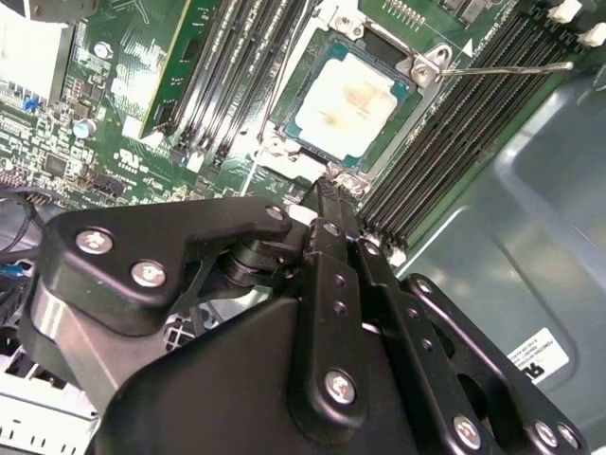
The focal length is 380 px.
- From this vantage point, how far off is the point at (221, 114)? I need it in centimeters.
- 20.2 cm
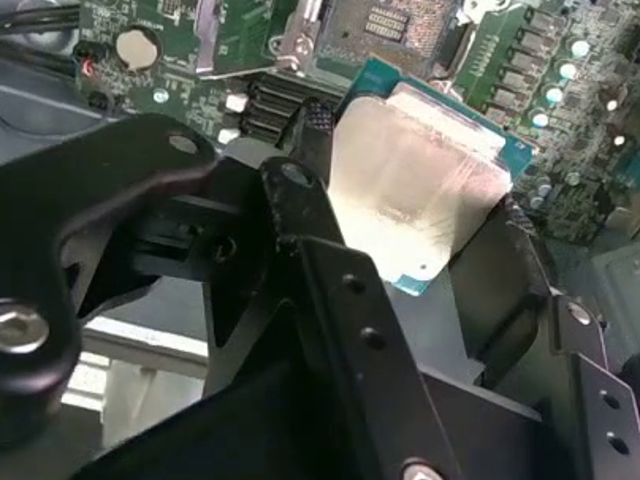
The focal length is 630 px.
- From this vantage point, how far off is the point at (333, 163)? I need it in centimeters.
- 14.1 cm
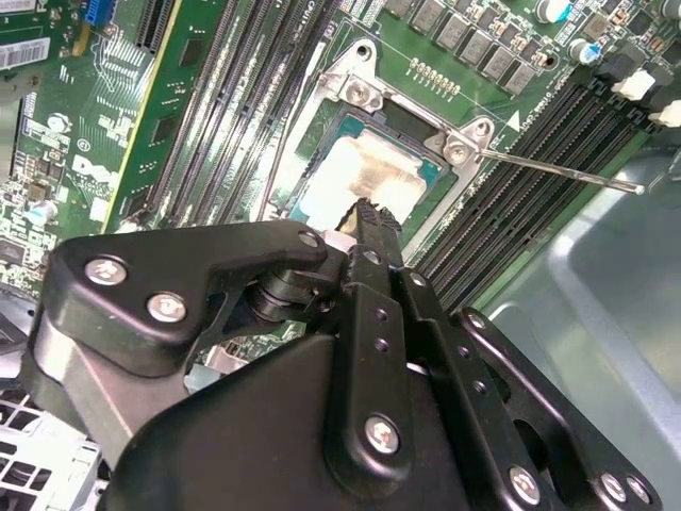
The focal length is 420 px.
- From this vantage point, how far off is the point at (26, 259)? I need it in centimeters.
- 20.5 cm
